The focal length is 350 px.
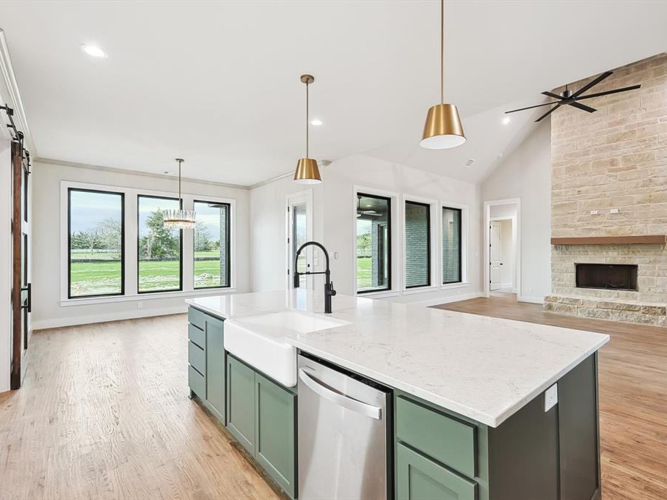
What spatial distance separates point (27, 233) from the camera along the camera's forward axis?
4.51m

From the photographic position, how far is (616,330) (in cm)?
509

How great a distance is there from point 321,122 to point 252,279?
15.1ft

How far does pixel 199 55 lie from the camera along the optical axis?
2604 millimetres

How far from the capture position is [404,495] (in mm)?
1108

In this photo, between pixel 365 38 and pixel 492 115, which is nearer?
pixel 365 38

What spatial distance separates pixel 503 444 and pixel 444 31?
7.67ft

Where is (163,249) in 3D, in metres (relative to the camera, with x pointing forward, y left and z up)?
(6.74, 3.16, 0.01)

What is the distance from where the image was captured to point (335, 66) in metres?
2.72

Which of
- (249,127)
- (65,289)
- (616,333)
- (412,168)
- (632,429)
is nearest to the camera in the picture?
(632,429)

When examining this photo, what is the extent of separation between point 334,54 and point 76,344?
4.79 metres

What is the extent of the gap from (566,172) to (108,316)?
865 centimetres

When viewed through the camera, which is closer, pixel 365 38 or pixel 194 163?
pixel 365 38

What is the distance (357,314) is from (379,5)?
1814 mm

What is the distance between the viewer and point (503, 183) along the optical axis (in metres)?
8.15

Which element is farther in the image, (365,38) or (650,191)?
(650,191)

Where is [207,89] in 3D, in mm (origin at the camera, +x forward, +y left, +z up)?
(3138, 1099, 1410)

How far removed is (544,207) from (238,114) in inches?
263

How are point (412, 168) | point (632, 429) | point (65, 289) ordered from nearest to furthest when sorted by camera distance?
point (632, 429) < point (65, 289) < point (412, 168)

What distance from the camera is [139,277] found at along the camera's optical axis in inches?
256

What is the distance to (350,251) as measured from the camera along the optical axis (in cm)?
597

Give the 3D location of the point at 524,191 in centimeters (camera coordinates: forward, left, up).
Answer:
(774, -430, 131)

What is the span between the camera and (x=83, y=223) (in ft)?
19.7
